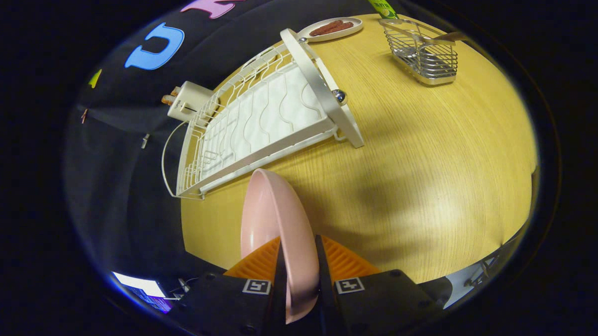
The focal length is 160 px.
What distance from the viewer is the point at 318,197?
19.2 cm

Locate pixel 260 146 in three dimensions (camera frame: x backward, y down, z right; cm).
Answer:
(-26.8, -4.3, -6.5)

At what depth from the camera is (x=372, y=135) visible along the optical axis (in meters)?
0.171

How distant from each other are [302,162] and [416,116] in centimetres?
16.2

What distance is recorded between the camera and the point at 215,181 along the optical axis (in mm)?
328

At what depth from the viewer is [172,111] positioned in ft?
1.189

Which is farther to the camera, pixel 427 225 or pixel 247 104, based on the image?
pixel 247 104

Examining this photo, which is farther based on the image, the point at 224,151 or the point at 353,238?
the point at 224,151

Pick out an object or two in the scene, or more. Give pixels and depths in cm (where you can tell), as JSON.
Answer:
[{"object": "pink plate", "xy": [273, 217]}, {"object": "table", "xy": [428, 163], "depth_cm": 12.4}, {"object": "dish rack", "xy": [258, 122], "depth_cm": 29.2}]

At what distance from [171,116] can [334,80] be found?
1.604 feet

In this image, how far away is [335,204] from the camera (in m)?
0.176

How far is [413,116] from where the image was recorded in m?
0.143

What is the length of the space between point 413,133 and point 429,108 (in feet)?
0.157

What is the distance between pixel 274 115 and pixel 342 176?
0.566 feet

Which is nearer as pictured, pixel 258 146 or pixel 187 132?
pixel 258 146

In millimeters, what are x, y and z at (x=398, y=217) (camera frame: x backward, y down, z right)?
(-130, 54, 96)

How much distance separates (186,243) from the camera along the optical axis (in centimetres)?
43.9

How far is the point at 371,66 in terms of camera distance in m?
0.190
